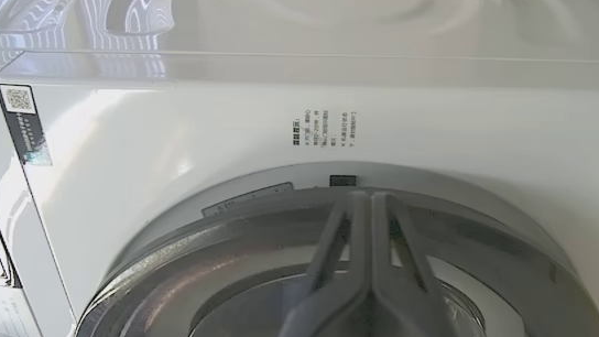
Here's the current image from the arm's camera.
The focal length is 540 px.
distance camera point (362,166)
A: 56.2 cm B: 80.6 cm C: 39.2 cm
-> C: 39.2 cm
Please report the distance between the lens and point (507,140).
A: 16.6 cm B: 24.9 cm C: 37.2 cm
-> C: 37.2 cm
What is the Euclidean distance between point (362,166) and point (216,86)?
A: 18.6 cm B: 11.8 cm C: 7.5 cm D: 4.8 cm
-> B: 11.8 cm
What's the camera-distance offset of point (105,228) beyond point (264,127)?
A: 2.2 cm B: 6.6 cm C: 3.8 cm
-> B: 6.6 cm
